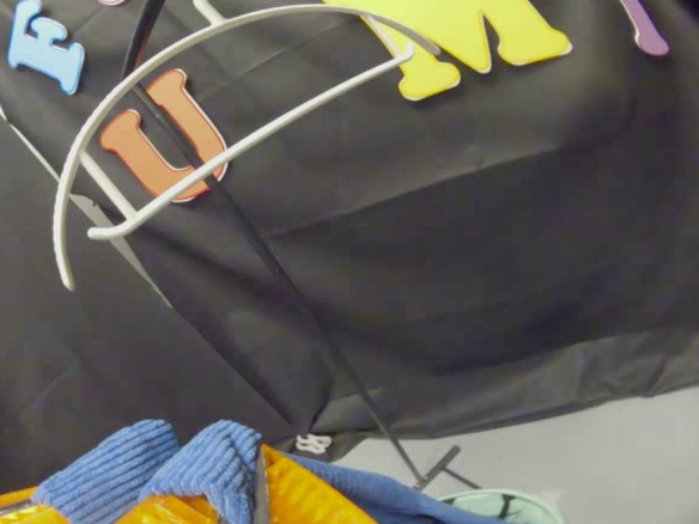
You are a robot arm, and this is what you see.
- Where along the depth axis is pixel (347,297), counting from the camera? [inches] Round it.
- 38 inches.
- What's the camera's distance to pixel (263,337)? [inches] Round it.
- 44 inches from the camera.
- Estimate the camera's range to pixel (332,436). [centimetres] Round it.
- Roughly 144 centimetres.
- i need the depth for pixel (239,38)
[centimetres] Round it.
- About 60 centimetres.
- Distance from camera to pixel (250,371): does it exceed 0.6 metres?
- Yes
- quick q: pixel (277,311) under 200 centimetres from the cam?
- Yes
